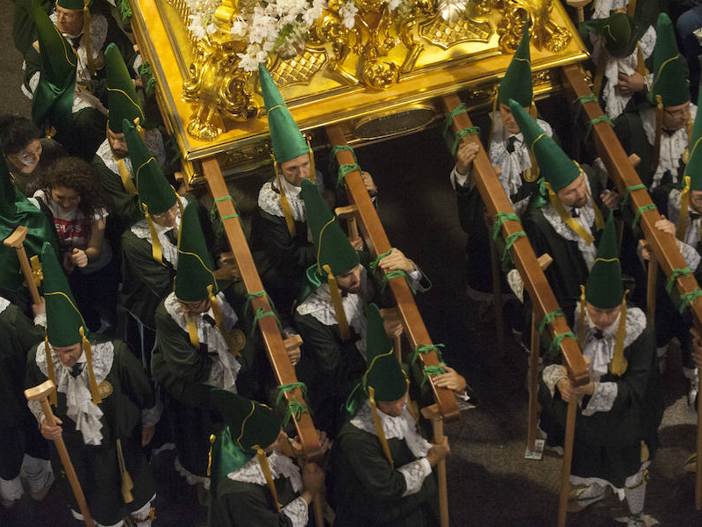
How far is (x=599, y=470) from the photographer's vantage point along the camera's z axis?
15075mm

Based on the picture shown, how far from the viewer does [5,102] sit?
2073cm

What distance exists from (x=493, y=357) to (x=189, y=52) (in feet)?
8.76

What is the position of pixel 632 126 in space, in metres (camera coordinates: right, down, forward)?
(1.64, -0.80, 16.19)

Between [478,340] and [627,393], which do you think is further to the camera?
[478,340]

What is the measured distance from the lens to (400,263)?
15009 mm

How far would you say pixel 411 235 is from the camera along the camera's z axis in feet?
60.8

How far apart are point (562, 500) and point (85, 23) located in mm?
4988

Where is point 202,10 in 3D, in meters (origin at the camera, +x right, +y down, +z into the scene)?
(-0.88, -1.50, 16.40)

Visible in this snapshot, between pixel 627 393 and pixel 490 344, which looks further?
pixel 490 344

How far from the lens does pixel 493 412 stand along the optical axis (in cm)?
1680

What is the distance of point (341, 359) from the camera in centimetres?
1510

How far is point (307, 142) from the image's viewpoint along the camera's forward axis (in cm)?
1601

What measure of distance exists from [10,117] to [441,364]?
353 cm

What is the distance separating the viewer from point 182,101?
1657cm

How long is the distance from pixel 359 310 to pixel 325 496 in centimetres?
103

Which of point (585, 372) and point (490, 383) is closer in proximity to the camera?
point (585, 372)

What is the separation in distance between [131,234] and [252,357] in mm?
1123

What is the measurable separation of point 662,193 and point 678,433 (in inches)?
59.5

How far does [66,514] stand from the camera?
52.8 ft

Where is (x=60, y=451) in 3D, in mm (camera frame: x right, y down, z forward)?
(-1511, 976, 14448)
